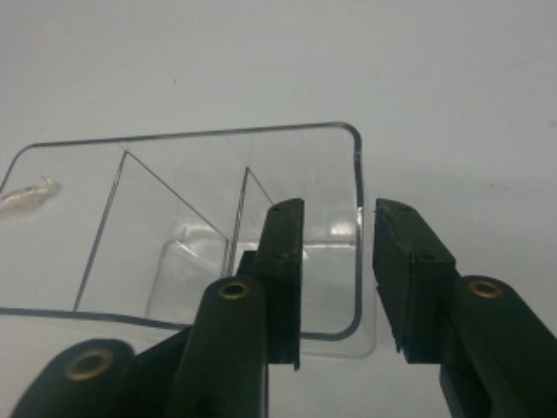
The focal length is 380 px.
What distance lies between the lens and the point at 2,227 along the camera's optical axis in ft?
0.954

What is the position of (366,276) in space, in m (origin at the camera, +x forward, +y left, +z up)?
(0.199, -0.047, -0.036)

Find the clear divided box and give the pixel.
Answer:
(114,209)

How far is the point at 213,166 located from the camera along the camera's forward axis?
0.261 metres

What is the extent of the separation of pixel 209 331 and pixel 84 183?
0.264m

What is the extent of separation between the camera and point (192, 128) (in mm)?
282

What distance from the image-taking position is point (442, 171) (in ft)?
0.694

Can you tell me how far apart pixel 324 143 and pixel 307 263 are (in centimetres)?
8.0

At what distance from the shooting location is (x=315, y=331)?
194mm

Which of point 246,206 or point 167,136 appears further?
point 167,136

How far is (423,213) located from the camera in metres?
0.204

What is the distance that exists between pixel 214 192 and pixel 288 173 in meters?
0.050

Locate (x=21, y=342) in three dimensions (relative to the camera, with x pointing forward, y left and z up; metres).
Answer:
(0.242, 0.156, -0.082)

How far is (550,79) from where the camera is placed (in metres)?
0.217

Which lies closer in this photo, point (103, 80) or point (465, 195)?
point (465, 195)

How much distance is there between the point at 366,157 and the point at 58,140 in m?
0.250

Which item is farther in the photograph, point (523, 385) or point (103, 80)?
point (103, 80)

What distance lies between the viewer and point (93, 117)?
0.320 metres
